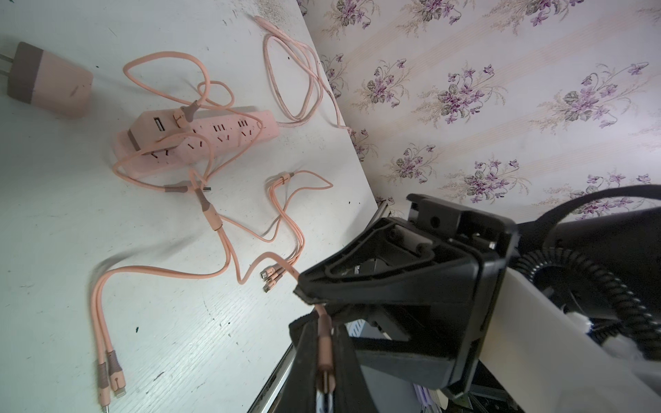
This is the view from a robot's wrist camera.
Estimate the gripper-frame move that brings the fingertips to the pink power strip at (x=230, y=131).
Left: 5.4 in, up: 1.0 in, forward: 10.9 in.
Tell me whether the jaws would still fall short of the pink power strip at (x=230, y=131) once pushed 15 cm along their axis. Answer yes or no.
Yes.
